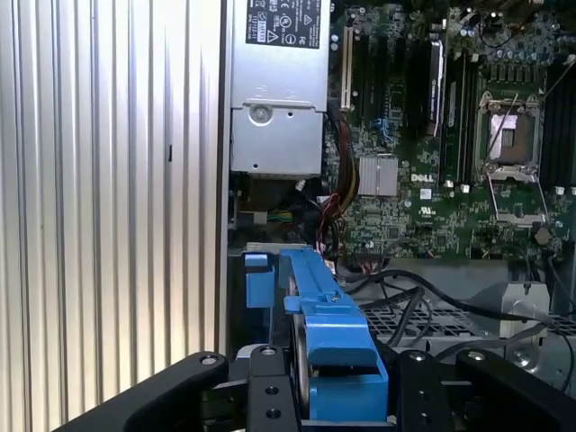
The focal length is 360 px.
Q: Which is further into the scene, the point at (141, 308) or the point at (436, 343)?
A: My answer is the point at (141, 308).
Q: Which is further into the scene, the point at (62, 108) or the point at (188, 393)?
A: My answer is the point at (62, 108).
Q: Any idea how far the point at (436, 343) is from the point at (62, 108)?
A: About 47 cm apart.
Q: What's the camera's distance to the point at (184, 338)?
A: Depth: 42 cm.
